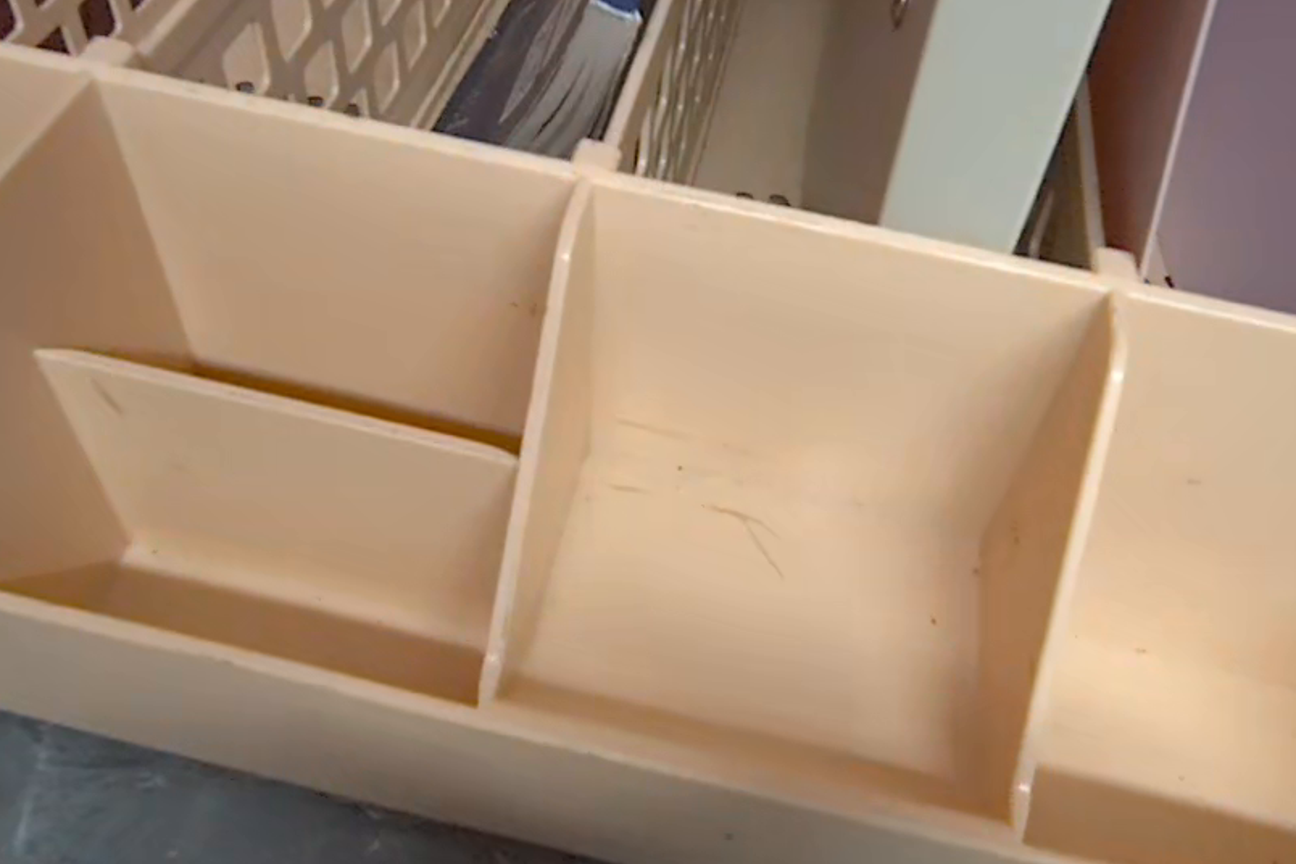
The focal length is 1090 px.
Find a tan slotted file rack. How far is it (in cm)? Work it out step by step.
Location: (323, 745)
Opposite edges: (390, 808), (511, 155)
Size in pixels = sqrt((511 - 390)^2 + (808 - 155)^2) = 664 px
True size: about 10.5 cm
Distance from the camera = focal length * true size / size in pixels = 1090 * 10.5 / 664 = 17.2 cm
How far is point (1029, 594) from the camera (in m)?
0.17
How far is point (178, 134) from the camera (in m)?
0.17
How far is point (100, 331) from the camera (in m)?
0.18
